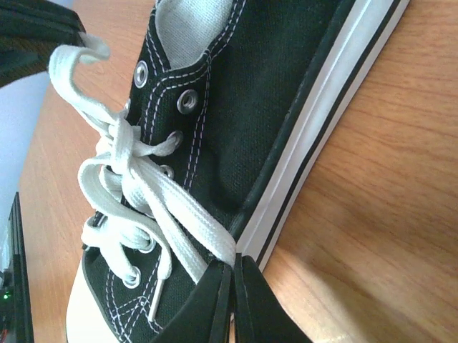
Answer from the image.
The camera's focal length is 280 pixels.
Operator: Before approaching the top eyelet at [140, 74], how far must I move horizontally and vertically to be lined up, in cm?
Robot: Left: 3.5 centimetres and up: 5.9 centimetres.
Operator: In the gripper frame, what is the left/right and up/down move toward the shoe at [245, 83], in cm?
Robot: Right: 0.4 centimetres and up: 5.7 centimetres.
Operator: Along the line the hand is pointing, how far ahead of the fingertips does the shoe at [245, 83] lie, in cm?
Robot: About 3.2 centimetres.
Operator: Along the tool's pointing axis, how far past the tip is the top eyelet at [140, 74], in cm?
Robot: About 3.9 centimetres.
